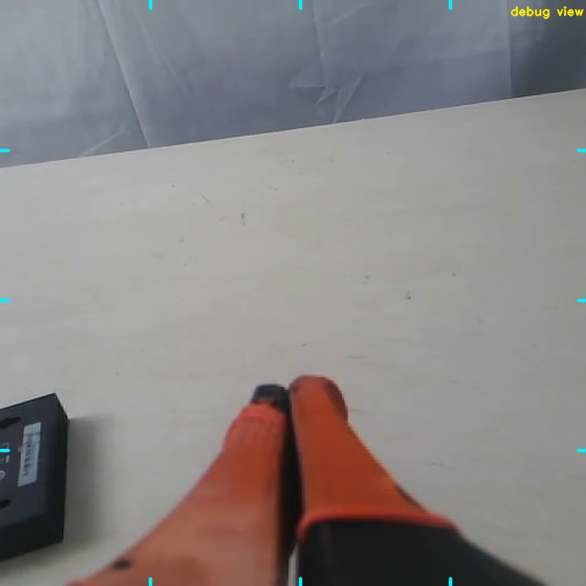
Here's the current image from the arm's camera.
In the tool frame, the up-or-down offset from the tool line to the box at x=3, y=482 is 13.1cm down.
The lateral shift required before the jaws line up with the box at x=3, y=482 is 13.9cm to the left.
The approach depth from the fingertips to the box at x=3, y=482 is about 14.5cm.
